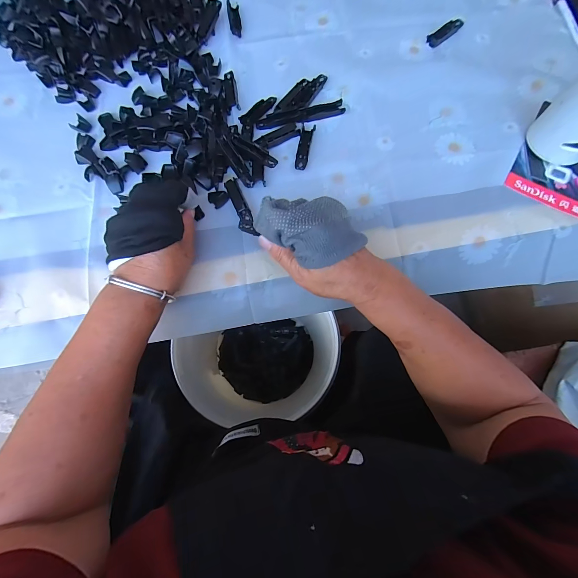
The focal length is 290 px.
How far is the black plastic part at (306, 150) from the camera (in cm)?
37.0
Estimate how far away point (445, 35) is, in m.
0.409
